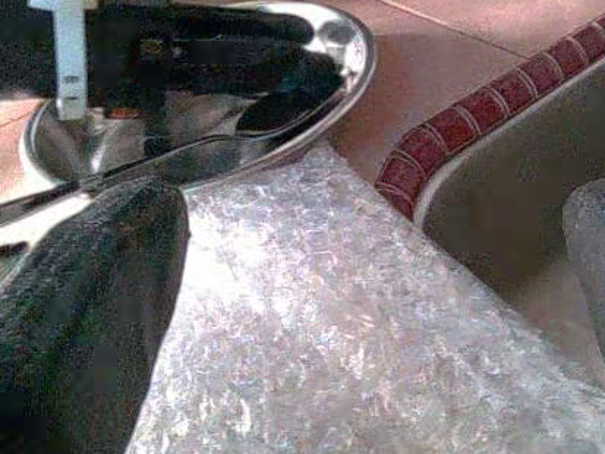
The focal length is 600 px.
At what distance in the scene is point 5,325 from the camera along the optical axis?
2.57 inches

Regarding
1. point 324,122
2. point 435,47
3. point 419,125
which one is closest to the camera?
point 324,122

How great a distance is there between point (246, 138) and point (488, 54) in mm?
141

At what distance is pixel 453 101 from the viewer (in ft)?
0.90

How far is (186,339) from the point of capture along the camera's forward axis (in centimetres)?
17.4

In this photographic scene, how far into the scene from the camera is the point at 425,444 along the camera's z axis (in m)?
0.13

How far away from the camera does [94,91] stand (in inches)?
9.84

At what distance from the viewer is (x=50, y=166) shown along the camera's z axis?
0.26 meters

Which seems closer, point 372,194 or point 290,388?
point 290,388

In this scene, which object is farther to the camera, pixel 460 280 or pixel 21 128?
pixel 21 128

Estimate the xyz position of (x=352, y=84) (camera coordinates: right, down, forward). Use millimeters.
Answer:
(21, -61, 243)

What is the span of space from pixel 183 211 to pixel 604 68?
27.5cm

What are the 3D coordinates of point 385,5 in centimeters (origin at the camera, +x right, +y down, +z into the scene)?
(5.3, -14.2, 35.9)

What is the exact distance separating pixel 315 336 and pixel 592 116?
0.23m

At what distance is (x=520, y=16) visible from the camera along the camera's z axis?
1.022 ft

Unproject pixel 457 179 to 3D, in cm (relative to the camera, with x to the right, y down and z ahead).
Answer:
(7.3, -2.3, 27.1)

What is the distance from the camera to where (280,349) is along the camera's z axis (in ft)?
0.52

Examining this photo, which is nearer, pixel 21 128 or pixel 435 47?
pixel 435 47

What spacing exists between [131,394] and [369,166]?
0.618 feet

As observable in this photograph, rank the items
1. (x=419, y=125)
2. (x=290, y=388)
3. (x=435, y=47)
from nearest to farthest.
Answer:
(x=290, y=388), (x=419, y=125), (x=435, y=47)

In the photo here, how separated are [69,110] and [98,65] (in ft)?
0.07

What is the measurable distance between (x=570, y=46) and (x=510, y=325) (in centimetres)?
19.9

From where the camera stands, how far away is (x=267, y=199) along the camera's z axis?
0.680 ft
